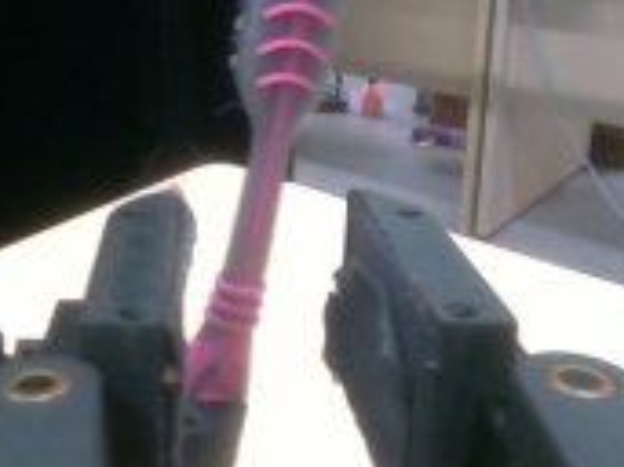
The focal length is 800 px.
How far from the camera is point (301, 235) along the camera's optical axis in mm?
519

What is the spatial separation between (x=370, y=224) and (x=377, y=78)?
5.682ft

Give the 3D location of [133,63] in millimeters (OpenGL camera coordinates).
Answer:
(-340, 322, -1465)

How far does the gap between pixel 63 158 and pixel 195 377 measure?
4.478 feet

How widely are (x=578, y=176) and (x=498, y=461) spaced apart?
2.097 m

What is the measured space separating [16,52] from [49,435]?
4.396ft

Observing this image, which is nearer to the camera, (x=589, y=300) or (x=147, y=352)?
(x=147, y=352)

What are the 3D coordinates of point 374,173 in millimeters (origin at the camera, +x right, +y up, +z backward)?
(152, 157, -2098)

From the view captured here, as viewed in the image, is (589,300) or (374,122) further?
(374,122)

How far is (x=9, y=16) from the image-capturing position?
1.246 metres

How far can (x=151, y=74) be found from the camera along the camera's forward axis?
1451 mm

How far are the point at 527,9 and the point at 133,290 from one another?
156.7 cm

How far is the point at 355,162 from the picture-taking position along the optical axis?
2.165 m

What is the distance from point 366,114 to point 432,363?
2.436 m

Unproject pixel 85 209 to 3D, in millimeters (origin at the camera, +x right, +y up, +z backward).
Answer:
(-436, 45, -1484)

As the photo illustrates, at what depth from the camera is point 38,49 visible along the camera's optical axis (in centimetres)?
130.5

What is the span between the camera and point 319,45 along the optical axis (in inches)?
4.20

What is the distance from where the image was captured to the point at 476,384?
8.2 cm

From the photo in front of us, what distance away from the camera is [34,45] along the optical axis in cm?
129.8

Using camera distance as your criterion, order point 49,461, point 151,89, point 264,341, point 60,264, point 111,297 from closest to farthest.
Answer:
1. point 49,461
2. point 111,297
3. point 264,341
4. point 60,264
5. point 151,89

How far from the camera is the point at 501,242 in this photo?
5.896 feet

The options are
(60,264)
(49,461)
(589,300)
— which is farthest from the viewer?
(60,264)

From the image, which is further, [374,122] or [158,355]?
[374,122]
